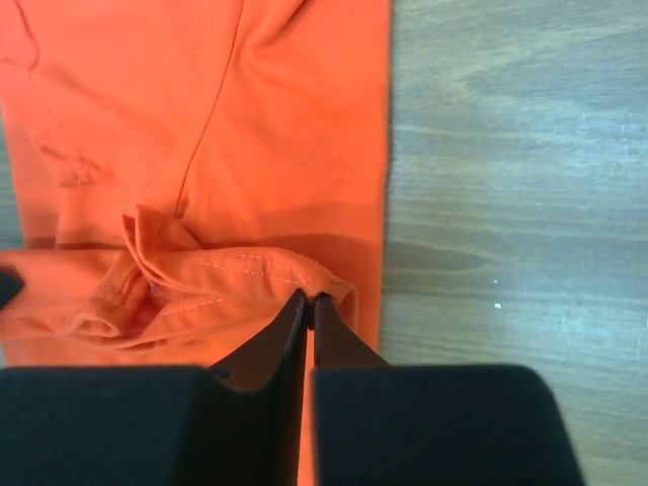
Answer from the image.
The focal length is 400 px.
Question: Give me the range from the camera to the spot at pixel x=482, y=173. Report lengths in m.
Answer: 0.160m

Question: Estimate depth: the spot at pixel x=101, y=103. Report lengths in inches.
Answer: 7.8in

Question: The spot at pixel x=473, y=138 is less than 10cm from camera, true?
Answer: no

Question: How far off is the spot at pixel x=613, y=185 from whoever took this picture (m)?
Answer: 0.148m

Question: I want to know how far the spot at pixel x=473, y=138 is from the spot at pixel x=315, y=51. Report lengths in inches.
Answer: 2.9in

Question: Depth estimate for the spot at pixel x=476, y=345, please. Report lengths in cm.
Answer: 17.7cm

